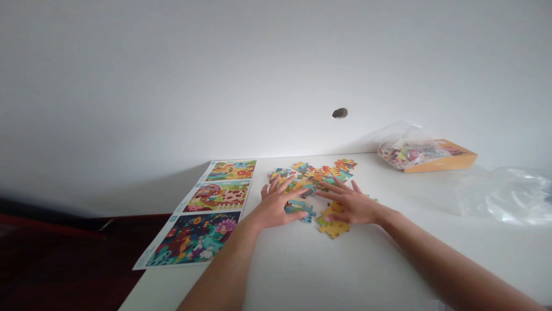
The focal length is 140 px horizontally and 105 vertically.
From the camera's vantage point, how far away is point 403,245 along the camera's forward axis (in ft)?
0.66

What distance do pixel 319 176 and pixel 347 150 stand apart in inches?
8.09

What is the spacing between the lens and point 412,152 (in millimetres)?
332

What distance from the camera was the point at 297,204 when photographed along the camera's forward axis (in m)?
0.34

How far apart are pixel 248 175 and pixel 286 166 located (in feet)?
0.43

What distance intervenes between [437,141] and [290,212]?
581 millimetres

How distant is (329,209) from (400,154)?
0.973ft

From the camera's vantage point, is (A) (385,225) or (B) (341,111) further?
(B) (341,111)

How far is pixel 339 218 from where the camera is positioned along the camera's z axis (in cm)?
26.9

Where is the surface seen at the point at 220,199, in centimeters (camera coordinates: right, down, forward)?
(-15.1, 15.9, 40.9)

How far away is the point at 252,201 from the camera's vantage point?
0.38 m

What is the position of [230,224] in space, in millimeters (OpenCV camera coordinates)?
(-102, 213, 341)

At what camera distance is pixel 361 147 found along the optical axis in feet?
1.50

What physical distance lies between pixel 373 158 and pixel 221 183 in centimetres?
52.7

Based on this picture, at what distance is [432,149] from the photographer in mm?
318

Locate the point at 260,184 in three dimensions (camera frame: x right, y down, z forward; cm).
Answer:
(-4.3, 11.6, 42.6)

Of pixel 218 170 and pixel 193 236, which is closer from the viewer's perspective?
pixel 193 236

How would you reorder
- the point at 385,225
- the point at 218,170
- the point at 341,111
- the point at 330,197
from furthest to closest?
the point at 218,170, the point at 341,111, the point at 330,197, the point at 385,225

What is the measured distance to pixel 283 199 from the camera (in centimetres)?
30.7

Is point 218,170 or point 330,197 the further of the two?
point 218,170

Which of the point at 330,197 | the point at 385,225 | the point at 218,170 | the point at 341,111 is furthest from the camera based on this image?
the point at 218,170

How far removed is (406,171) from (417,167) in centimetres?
3.7

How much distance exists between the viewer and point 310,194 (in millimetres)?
369
